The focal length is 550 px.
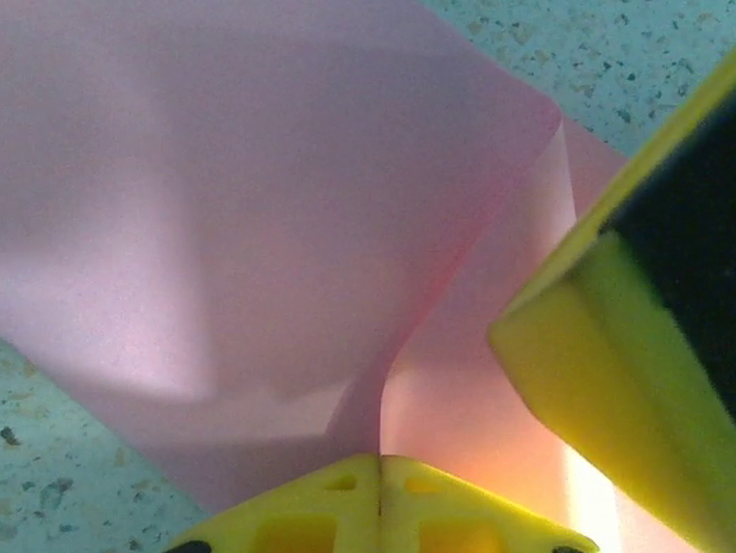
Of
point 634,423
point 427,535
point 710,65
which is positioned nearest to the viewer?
point 634,423

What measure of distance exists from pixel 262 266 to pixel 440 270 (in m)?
0.033

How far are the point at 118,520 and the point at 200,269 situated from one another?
0.144 feet

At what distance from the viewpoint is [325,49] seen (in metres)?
0.106

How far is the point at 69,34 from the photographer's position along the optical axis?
101 mm

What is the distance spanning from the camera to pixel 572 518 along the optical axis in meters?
0.096

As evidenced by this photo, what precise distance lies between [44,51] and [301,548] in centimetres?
9.7

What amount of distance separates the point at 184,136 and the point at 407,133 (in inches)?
1.65

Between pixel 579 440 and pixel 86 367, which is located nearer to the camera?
pixel 579 440

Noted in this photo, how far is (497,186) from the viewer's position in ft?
0.347

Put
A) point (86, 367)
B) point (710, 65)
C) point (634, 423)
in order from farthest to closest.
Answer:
point (710, 65), point (86, 367), point (634, 423)

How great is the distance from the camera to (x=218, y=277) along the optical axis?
0.097m

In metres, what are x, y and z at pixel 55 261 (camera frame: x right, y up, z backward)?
(-0.054, 0.003, -0.095)

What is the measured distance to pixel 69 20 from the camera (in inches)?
3.99

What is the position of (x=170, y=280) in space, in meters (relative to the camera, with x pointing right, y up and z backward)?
(-0.035, -0.001, -0.096)

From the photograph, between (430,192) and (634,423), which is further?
(430,192)

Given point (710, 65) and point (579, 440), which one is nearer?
point (579, 440)

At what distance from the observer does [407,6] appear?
0.360 ft

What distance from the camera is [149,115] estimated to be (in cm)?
10.0

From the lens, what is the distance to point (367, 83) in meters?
0.106

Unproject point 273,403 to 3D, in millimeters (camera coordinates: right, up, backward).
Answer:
(-16, -22, -95)

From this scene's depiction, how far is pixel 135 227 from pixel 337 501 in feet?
0.193
